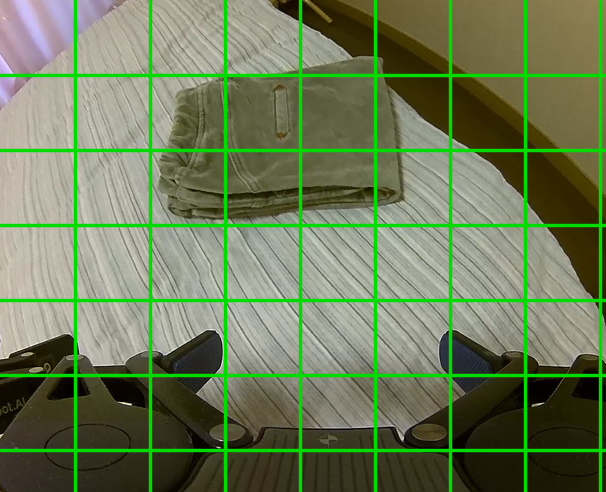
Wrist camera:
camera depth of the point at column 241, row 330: 0.351 metres
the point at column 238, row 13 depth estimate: 0.580 metres
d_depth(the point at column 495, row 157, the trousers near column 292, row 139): 0.701 metres
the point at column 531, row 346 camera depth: 0.299 metres
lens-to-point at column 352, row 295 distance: 0.351 metres
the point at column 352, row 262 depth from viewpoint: 0.367 metres
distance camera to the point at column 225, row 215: 0.418 metres
